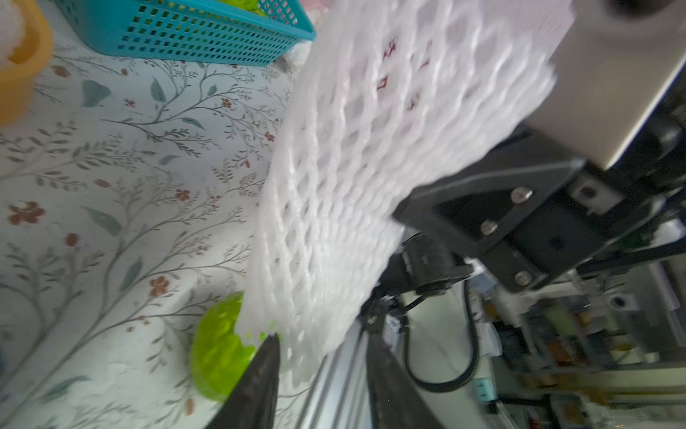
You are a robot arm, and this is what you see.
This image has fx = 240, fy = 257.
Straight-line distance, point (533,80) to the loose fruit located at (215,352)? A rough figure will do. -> 21 cm
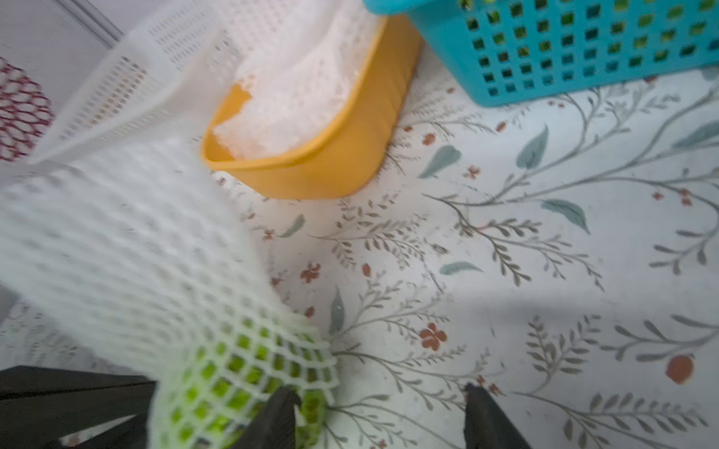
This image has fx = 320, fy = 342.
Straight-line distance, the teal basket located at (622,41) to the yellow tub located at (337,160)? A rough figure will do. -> 17 cm
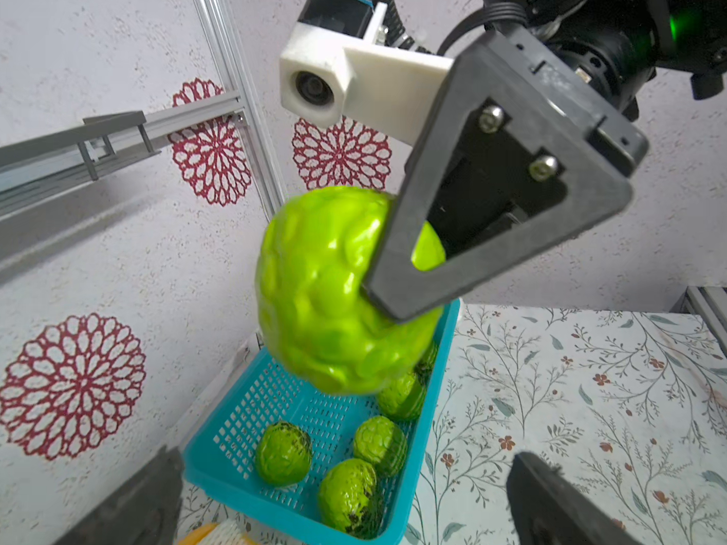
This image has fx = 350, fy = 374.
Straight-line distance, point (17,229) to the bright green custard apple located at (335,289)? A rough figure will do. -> 47 cm
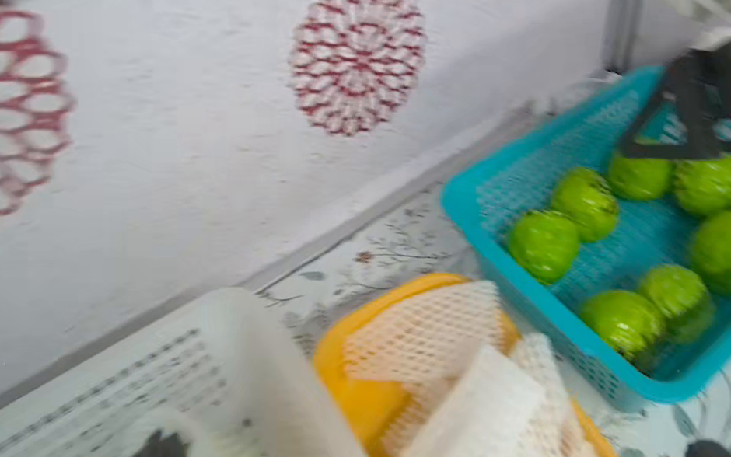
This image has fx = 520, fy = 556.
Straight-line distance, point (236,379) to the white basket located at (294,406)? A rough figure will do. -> 10 cm
